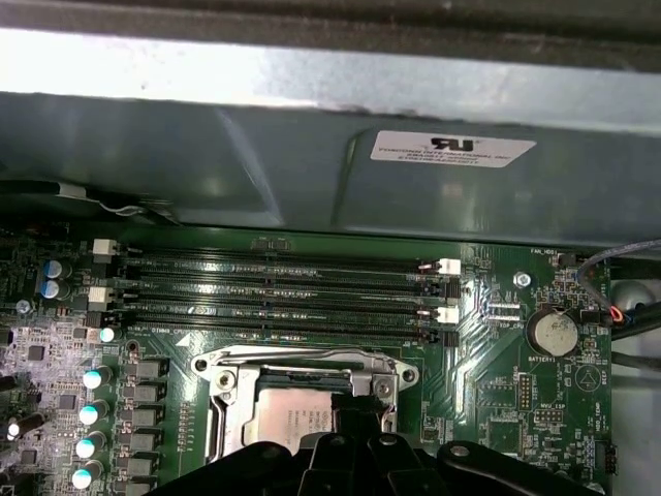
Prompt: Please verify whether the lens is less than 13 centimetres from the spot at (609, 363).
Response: No

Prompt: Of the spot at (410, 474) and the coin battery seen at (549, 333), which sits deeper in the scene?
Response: The coin battery seen at (549, 333)

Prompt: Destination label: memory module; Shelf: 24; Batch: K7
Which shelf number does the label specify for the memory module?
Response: Shelf 24

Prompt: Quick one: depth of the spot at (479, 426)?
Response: 18.6 centimetres

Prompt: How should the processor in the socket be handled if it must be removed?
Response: It should be held by its edges after the retention frame is released, without touching the contacts.

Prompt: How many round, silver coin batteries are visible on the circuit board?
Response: There is one coin battery visible on the circuit board.

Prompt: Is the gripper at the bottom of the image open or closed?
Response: It appears closed

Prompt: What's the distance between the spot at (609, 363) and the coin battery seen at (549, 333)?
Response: 3.6 centimetres

